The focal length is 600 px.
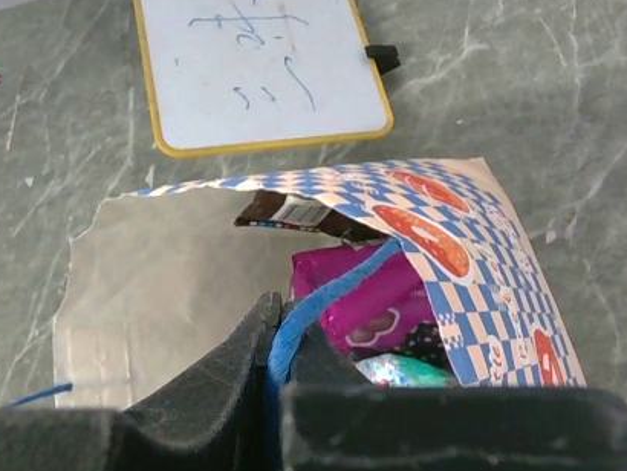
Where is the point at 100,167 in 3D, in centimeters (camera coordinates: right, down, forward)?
(-24.7, -7.9, 69.3)

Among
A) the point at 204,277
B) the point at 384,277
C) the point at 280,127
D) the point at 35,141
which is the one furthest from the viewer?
the point at 35,141

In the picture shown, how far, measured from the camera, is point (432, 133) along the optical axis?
22.04 inches

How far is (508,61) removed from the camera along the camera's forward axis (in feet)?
1.809

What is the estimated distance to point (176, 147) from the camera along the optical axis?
1.601 feet

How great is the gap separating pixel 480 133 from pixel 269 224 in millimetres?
236

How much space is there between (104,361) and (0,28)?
634mm

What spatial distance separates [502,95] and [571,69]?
0.202 feet

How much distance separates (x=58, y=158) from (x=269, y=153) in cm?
28.3

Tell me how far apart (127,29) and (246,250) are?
0.435m

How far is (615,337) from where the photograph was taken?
18.28 inches

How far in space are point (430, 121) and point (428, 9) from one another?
0.121 metres

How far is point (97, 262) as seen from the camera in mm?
399

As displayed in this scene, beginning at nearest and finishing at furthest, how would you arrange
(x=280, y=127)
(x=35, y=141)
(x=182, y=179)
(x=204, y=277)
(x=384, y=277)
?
1. (x=384, y=277)
2. (x=204, y=277)
3. (x=280, y=127)
4. (x=182, y=179)
5. (x=35, y=141)

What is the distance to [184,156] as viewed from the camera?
492 millimetres

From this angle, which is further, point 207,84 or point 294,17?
point 294,17

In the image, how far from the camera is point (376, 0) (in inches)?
24.32

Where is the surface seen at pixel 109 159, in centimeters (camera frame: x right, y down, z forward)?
(-23.6, -8.7, 69.1)

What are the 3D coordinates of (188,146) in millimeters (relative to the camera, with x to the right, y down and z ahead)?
(-102, -73, 491)

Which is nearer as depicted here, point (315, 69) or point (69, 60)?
point (315, 69)

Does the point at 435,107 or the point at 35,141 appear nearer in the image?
the point at 435,107

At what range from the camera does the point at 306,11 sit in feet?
1.901

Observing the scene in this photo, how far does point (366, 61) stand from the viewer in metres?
0.568
